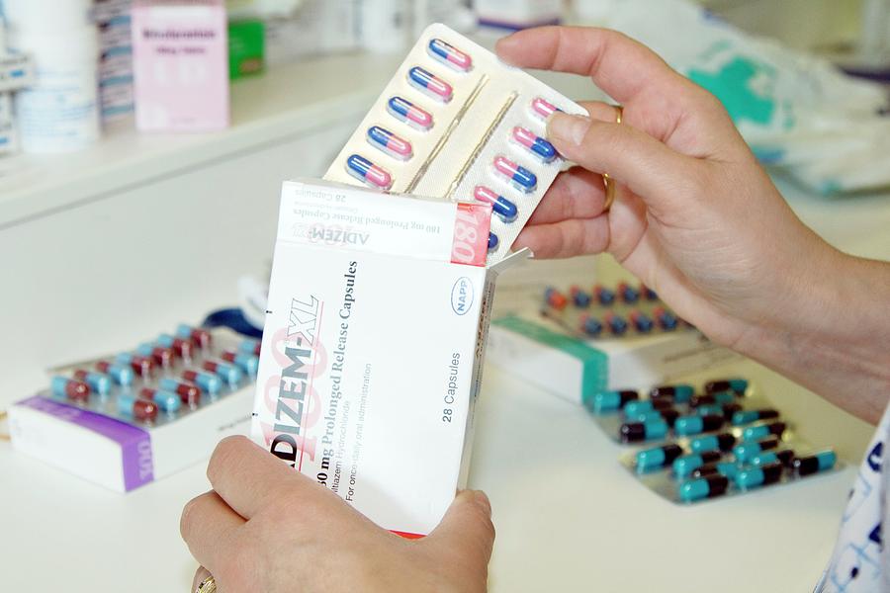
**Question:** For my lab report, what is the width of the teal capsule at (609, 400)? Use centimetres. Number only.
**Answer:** 0.9

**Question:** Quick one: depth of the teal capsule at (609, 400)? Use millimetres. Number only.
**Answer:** 692

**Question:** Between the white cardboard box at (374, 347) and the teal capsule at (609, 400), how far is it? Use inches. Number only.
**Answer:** 6.7

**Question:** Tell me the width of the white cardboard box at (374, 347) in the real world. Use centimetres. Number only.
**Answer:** 7.5

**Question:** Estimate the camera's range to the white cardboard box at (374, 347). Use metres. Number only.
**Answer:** 0.551

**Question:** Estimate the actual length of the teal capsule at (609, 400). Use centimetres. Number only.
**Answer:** 2.3

